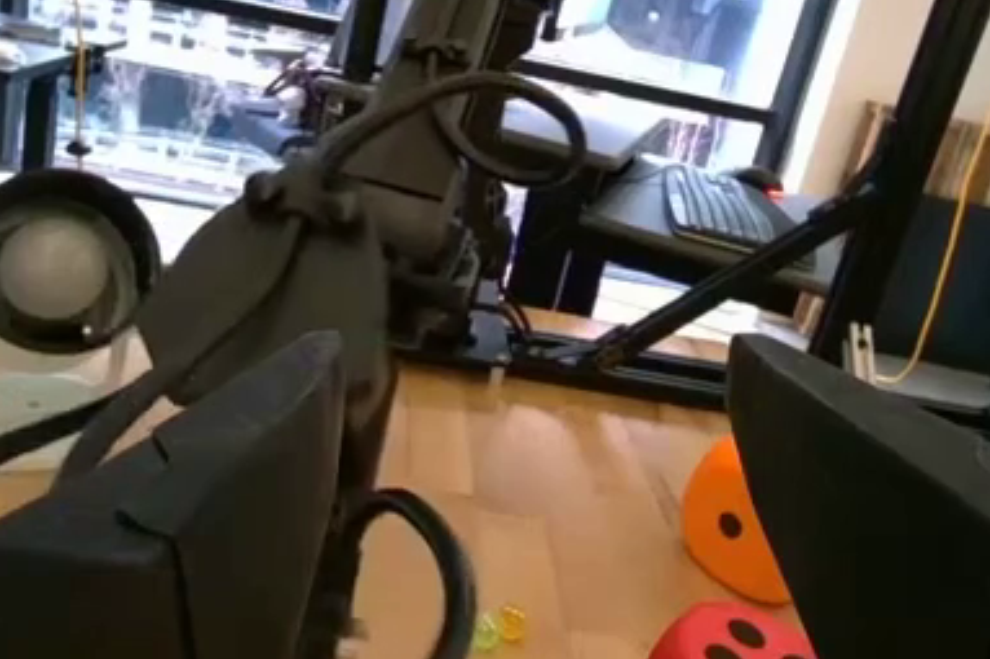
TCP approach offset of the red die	7.5 inches
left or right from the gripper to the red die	right
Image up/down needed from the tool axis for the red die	down
